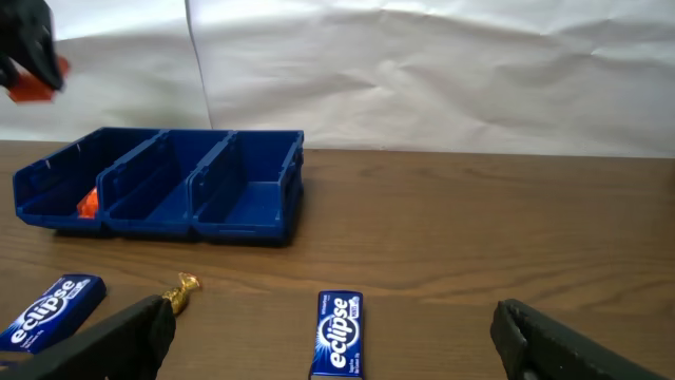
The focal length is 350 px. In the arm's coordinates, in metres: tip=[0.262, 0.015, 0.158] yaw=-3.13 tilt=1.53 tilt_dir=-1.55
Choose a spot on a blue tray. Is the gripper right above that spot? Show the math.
Blue tray: at (248, 211)
Going straight down, the gripper lands: below the image
Error right in the image ≈ -0.123 m
Error up in the image ≈ 0.302 m
Image right, in the arm's axes = (cos(yaw), sin(yaw)) = (cos(-3.13), sin(-3.13)) = (-1.000, -0.012)
Image up, in the arm's axes = (-sin(yaw), cos(yaw)) = (0.012, -1.000)
Move = error right × image right + error up × image up = -0.123 × (-1.000, -0.012) + 0.302 × (0.012, -1.000) = (0.127, -0.301) m
Goal = tip + move = (0.262, 0.015) + (0.127, -0.301) = (0.389, -0.286) m
Distance to move = √(0.127² + (-0.301)²) = 0.327 m
Lined up (within 0.02 m)? 0.327 ≥ 0.02, so no
